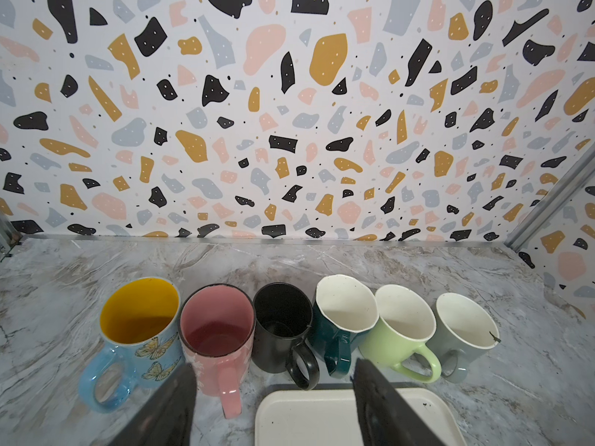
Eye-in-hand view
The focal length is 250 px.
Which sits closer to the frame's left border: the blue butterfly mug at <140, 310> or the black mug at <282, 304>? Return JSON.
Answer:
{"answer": "the blue butterfly mug"}
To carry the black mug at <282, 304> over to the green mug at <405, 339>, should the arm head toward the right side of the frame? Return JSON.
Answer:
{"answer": "yes"}
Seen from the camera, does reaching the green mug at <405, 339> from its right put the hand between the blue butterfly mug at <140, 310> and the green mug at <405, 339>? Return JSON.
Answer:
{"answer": "no"}
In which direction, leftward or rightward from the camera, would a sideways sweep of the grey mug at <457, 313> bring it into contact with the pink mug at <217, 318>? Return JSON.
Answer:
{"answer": "leftward"}
